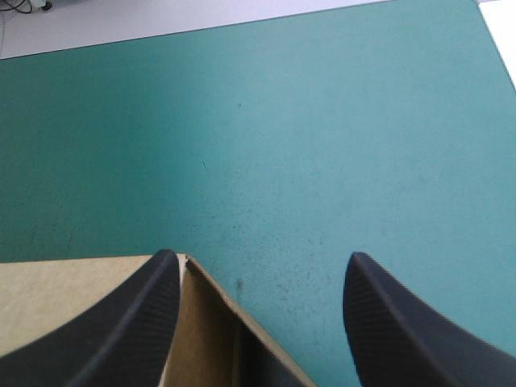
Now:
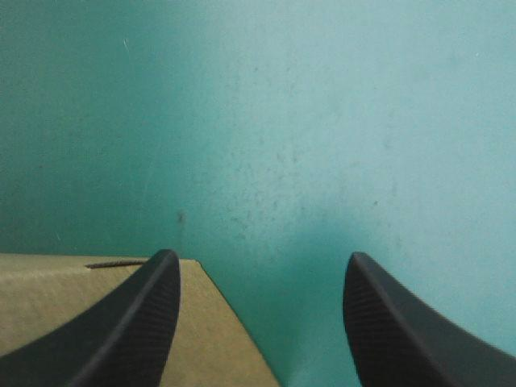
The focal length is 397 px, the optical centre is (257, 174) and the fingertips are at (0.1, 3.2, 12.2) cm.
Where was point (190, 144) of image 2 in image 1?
[246, 231]
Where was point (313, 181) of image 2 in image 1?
[335, 258]
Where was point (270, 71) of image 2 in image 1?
[302, 183]
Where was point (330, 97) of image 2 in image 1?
[345, 202]
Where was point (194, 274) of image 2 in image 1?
[253, 322]
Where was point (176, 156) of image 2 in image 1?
[236, 239]
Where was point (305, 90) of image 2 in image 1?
[326, 197]
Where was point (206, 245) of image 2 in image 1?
[258, 305]
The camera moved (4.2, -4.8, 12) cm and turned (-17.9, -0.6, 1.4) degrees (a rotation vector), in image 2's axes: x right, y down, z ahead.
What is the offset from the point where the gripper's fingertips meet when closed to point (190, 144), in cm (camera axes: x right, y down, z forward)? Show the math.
In image 1: (246, 231)
Lens distortion: small
Without the rotation = (246, 231) rotated by (17.9, 0.6, -1.4) degrees = (250, 106)
Parallax in x = 250 - 190 = 60 px
Pixels from centre = 250 - 257 = -7 px
Depth = (focal length * move right - pixels from centre * move ahead) / parallax = (397 * 4.2 - (-7) * 12) / 60 = (1667.4 - (-84)) / 60 = 1751.4 / 60 = 29.2 cm
Right of the camera = (x - centre x) * depth / focal length = (190 - 257) * 29.2 / 397 = -4.9 cm
Down from the camera = (y - centre y) * depth / focal length = (144 - 174) * 29.2 / 397 = -2.2 cm
From the fingertips = (right, down, depth) - fingertips = (-4.9, -2.2, 29.2) - (0.1, 3.2, 12.2) = (-5.0, -5.4, 17.0) cm
Between the fingers? no
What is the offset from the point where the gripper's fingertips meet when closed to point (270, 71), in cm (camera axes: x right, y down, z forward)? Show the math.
In image 1: (302, 183)
Lens distortion: small
Without the rotation = (302, 183) rotated by (17.9, 0.6, -1.4) degrees = (307, 54)
Parallax in x = 307 - 270 = 37 px
Pixels from centre = 307 - 257 = 50 px
Depth = (focal length * move right - pixels from centre * move ahead) / parallax = (397 * 4.2 - 50 * 12) / 37 = (1667.4 - 600) / 37 = 1067.4 / 37 = 28.8 cm
Right of the camera = (x - centre x) * depth / focal length = (270 - 257) * 28.8 / 397 = 0.9 cm
Down from the camera = (y - centre y) * depth / focal length = (71 - 174) * 28.8 / 397 = -7.5 cm
From the fingertips = (right, down, depth) - fingertips = (0.9, -7.5, 28.8) - (0.1, 3.2, 12.2) = (0.8, -10.7, 16.6) cm
Between the fingers? no
